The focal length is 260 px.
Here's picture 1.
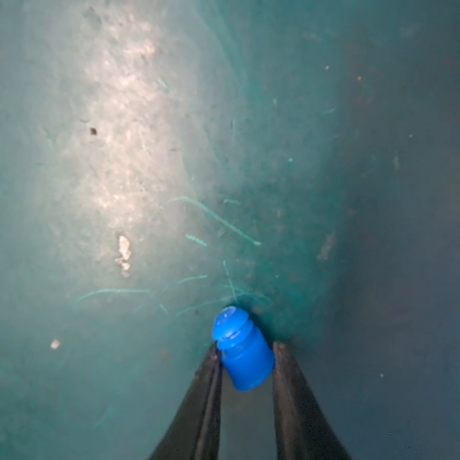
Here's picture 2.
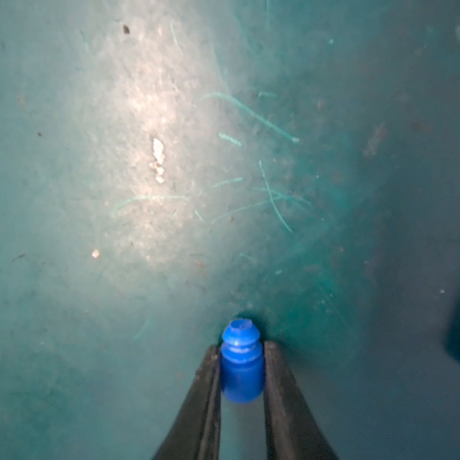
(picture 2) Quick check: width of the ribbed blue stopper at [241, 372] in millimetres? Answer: 14 mm
